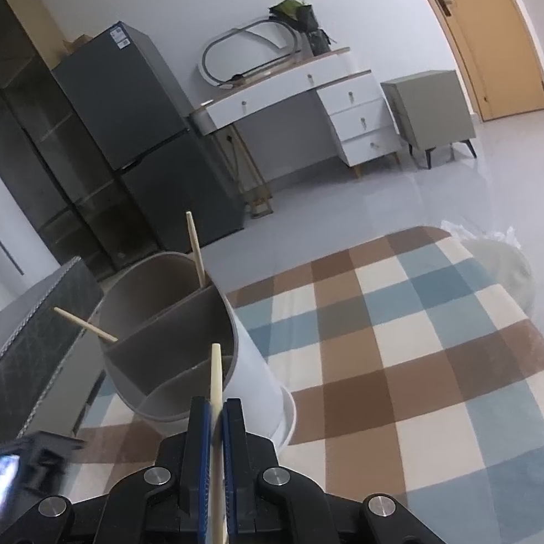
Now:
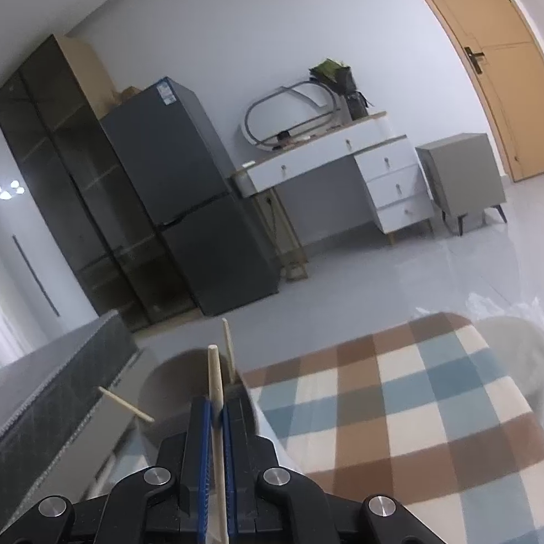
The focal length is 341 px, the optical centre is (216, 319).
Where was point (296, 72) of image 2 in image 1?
[255, 12]
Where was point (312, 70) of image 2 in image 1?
[271, 9]
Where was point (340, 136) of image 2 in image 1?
[301, 70]
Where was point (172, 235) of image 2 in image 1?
[131, 178]
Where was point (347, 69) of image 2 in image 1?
[309, 7]
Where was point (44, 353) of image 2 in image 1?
[10, 311]
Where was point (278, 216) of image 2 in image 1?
[239, 153]
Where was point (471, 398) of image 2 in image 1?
[462, 305]
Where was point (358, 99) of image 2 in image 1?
[320, 36]
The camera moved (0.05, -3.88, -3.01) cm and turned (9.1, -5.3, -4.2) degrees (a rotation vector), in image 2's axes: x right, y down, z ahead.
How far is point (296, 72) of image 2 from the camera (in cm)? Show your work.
Match in image 1: (255, 12)
Lens distortion: too large to triangulate
Estimated depth ≈ 170.3 cm
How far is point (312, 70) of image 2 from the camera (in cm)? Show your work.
Match in image 1: (271, 9)
Lens distortion: too large to triangulate
Estimated depth ≈ 160.0 cm
